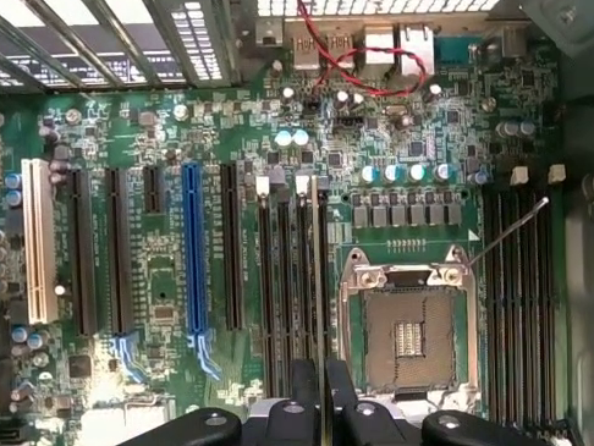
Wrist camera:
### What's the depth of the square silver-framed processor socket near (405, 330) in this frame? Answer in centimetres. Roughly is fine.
27 centimetres

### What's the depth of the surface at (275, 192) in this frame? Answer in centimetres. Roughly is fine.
26 centimetres

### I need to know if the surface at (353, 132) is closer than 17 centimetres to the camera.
No

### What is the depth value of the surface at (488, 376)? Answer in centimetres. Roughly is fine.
27 centimetres

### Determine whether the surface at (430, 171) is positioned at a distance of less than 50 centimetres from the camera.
Yes

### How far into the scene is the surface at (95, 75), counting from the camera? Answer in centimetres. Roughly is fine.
25 centimetres

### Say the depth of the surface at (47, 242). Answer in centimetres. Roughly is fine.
25 centimetres

